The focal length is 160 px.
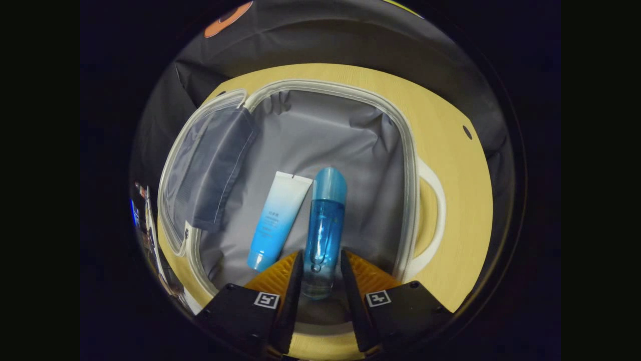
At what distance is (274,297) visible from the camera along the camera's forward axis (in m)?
0.07

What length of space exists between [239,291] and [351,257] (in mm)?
93

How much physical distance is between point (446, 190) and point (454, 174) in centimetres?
5.2

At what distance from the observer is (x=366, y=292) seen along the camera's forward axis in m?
0.08

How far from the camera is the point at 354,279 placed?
0.313 feet

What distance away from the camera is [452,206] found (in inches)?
8.49

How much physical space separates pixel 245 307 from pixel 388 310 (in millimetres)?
70

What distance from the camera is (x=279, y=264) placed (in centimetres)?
12.1

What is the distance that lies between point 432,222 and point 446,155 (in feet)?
0.53

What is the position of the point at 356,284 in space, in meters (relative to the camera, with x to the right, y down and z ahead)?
(0.025, 0.064, 0.089)

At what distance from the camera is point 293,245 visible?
17.9 cm

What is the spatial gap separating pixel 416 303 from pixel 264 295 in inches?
3.19

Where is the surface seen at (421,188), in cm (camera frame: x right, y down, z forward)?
(16.8, -1.3, 22.9)

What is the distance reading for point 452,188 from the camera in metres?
0.23

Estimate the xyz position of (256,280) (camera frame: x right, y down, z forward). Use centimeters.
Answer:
(-4.3, 6.6, 9.4)

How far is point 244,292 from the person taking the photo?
0.07 meters

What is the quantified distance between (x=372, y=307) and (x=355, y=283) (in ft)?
0.10

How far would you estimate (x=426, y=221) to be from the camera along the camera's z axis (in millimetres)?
213
